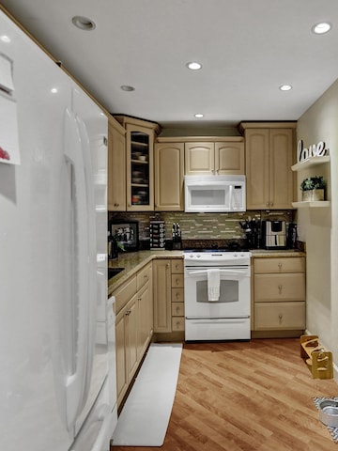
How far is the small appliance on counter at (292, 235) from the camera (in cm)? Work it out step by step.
Edge pixels: (292, 222), (291, 248)
Actual span ≈ 31.6 cm
Apparent span = √((292 − 291)² + (248 − 222)²) = 26 px
Focal length ≈ 330 px
Distance from the camera = focal length × actual span / apparent span = 330 × 31.6 / 26 = 401.1 cm
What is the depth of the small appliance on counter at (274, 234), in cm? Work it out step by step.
Edge pixels: (274, 220), (274, 248)
Actual span ≈ 32.0 cm
Apparent span = 248 − 220 = 28 px
Distance from the camera = focal length × actual span / apparent span = 330 × 32.0 / 28 = 377.1 cm
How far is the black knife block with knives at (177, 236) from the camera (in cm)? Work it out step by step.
Edge pixels: (175, 222), (177, 249)
Actual span ≈ 33.4 cm
Apparent span = √((177 − 175)² + (249 − 222)²) = 27 px
Distance from the camera = focal length × actual span / apparent span = 330 × 33.4 / 27 = 408.2 cm
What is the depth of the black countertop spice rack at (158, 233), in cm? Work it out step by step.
Edge pixels: (157, 220), (157, 249)
Actual span ≈ 34.9 cm
Apparent span = 249 − 220 = 29 px
Distance from the camera = focal length × actual span / apparent span = 330 × 34.9 / 29 = 397.1 cm
